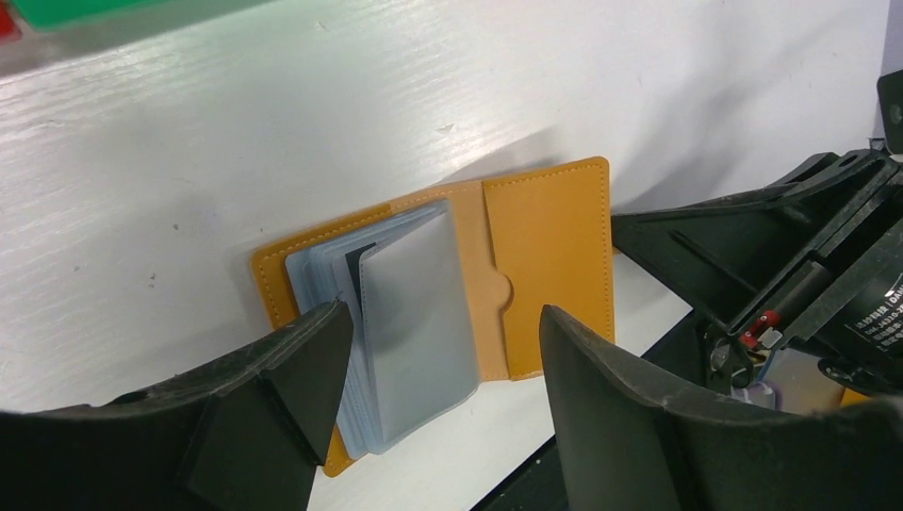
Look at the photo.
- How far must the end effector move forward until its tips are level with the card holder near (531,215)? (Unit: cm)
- Approximately 6 cm
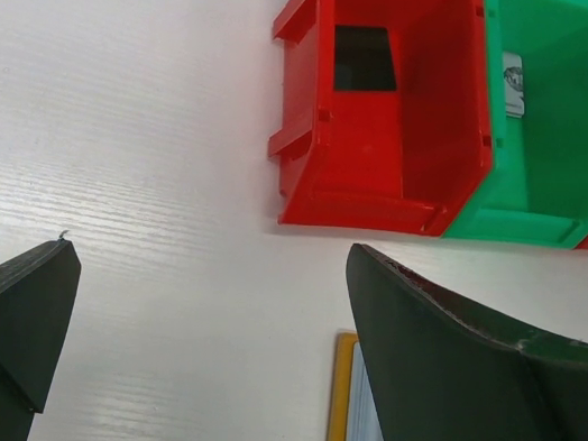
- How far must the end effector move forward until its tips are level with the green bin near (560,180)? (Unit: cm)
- Approximately 17 cm
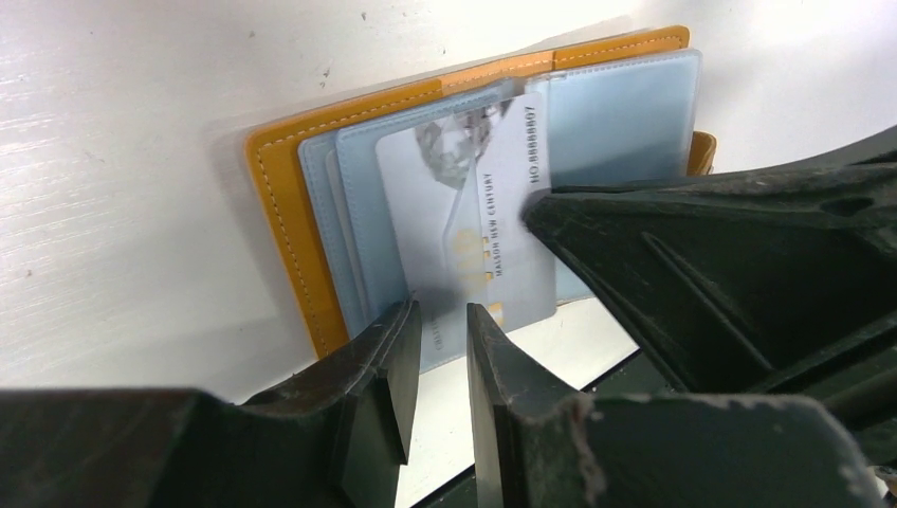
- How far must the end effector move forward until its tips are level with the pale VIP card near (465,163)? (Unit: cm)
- Approximately 3 cm
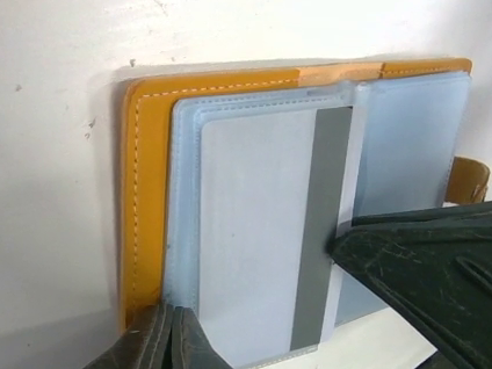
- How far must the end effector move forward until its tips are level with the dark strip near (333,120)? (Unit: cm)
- Approximately 5 cm
